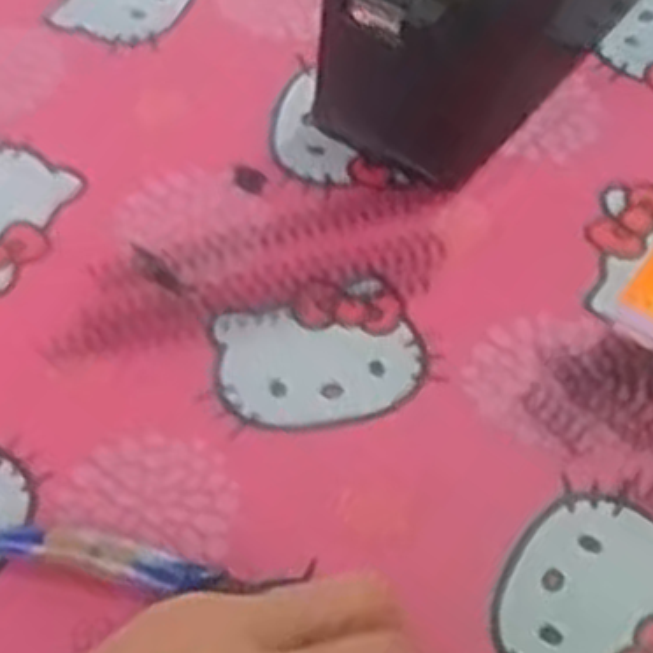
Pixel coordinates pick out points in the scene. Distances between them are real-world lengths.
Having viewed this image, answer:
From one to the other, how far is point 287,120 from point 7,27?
0.168m

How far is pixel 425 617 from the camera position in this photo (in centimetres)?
47.3

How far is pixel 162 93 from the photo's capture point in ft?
2.140

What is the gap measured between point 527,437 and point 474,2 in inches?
7.77

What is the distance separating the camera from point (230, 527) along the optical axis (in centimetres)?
50.9

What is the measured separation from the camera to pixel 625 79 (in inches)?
24.78

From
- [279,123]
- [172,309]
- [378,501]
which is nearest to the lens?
[378,501]

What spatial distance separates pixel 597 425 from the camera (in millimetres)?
510

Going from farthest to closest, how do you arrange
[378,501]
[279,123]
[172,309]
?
[279,123]
[172,309]
[378,501]

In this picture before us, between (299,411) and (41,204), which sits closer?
(299,411)

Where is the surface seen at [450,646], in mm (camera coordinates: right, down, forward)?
(44, 112, 465)

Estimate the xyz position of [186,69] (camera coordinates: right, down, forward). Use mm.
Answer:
(-69, -128, 663)

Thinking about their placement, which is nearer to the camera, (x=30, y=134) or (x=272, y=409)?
(x=272, y=409)

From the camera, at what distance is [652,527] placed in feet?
1.584

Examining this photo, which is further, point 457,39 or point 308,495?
point 457,39

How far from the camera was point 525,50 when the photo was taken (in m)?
0.591

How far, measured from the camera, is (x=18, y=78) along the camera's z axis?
664 millimetres

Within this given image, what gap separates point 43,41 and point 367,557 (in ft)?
1.103

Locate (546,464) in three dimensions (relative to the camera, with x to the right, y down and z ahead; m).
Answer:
(0.084, 0.053, 0.504)

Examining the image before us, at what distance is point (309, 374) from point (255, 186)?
0.109m

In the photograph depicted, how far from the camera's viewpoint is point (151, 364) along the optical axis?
553 millimetres

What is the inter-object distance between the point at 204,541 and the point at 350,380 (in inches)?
3.46

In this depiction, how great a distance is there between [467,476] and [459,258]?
0.351 ft
